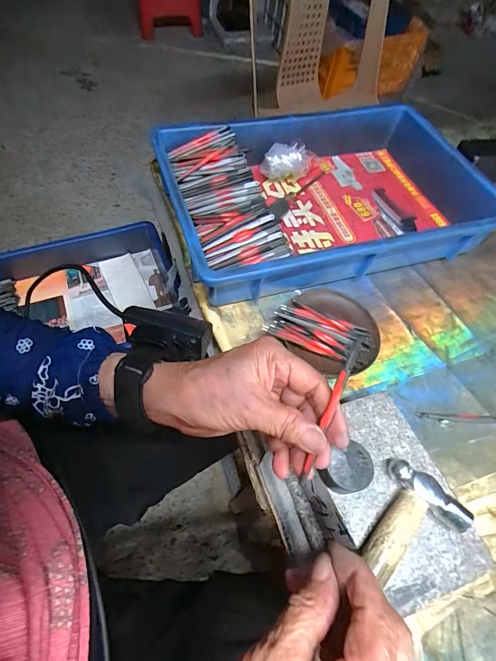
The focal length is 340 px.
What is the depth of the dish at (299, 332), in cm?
40.4
